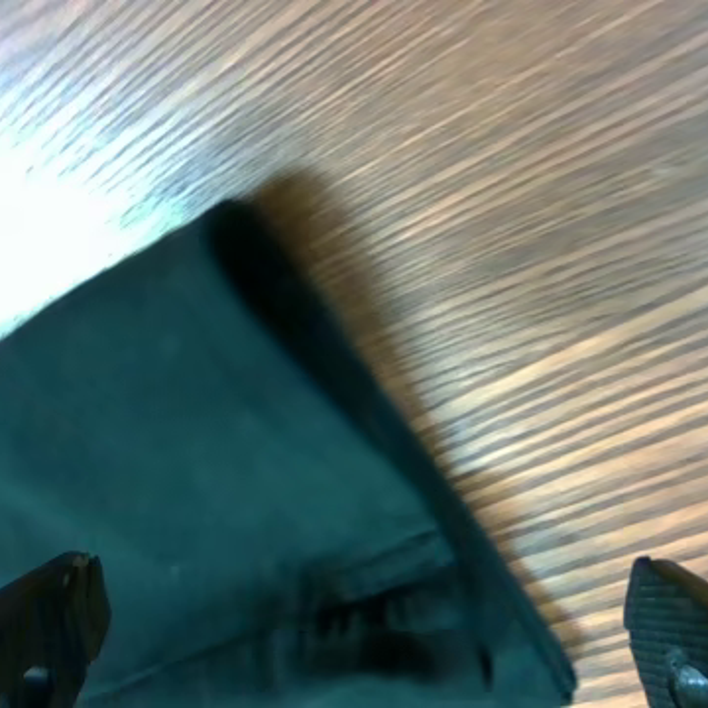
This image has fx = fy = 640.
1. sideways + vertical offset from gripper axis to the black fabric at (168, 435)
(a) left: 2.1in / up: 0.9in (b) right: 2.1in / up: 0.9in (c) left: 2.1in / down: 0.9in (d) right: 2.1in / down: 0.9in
c
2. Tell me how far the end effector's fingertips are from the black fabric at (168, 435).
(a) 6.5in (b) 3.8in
b
